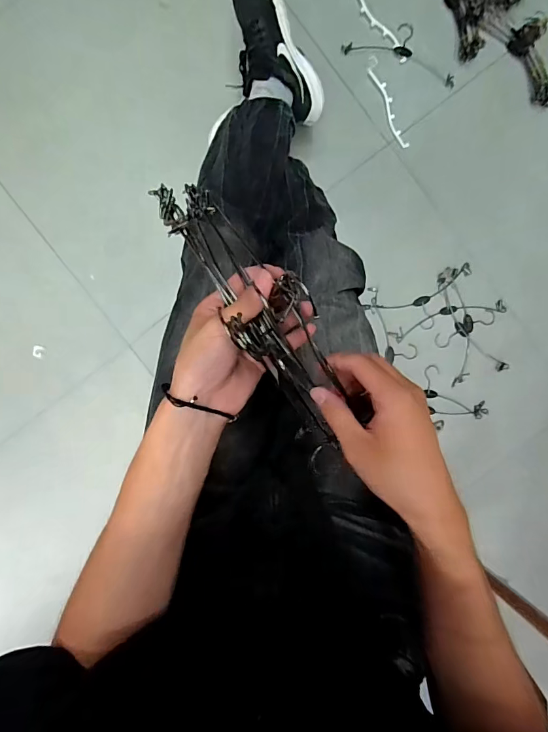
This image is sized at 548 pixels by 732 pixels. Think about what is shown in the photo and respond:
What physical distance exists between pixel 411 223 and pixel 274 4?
508 mm

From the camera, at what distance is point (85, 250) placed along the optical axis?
37.10 inches

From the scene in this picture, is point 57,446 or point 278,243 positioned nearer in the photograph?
point 278,243

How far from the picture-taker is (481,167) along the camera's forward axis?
3.236 ft

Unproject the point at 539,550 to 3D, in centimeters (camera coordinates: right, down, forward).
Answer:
(65.5, 45.4, 100.2)

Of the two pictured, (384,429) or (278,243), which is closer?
(384,429)

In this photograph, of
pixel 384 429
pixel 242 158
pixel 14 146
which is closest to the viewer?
pixel 384 429

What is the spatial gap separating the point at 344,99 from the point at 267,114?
0.30m

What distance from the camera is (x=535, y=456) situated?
0.99m

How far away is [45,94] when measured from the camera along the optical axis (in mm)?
945

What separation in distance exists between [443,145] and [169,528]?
1.02 meters

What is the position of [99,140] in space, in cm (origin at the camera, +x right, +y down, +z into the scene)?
(-40.4, -52.0, 93.7)

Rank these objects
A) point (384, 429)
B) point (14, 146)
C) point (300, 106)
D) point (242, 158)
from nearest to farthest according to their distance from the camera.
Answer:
1. point (384, 429)
2. point (242, 158)
3. point (300, 106)
4. point (14, 146)

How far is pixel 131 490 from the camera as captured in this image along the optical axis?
0.34m

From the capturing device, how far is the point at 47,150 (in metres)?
0.93

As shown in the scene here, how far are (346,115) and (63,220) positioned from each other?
2.262 feet

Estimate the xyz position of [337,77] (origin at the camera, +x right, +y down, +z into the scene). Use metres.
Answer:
(0.144, -0.659, 0.928)

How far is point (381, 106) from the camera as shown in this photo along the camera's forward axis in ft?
3.07

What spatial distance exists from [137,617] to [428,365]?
824 millimetres

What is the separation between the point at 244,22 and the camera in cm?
78.3

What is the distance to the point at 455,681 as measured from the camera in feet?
1.12

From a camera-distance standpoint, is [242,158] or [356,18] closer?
[242,158]

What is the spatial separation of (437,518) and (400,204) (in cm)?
82.9
